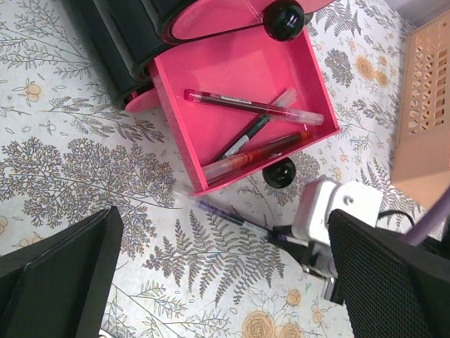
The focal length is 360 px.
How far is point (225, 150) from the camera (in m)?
0.307
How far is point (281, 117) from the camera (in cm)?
34.0
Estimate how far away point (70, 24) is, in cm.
33.9
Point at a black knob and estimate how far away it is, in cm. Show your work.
Position in the image: (284, 14)
Endpoints: (264, 19), (304, 19)
Apparent span = 304 - 264 = 40 px
Physical span ≈ 2.9 cm
Distance from the camera = focal length * physical span / apparent span = 360 * 2.9 / 40 = 26.1 cm
